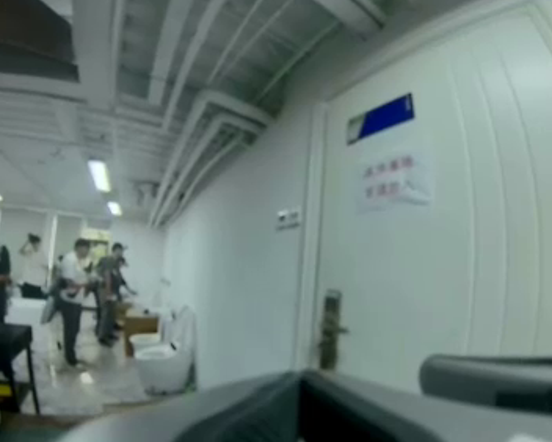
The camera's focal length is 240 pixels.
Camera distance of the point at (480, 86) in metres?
0.51 m.

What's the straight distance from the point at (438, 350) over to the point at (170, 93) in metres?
2.22 m.

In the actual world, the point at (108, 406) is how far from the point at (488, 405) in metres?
2.76 m.

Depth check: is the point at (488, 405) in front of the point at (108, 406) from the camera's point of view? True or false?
True.

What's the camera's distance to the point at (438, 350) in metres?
0.48 m.

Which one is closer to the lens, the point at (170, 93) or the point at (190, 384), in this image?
The point at (170, 93).

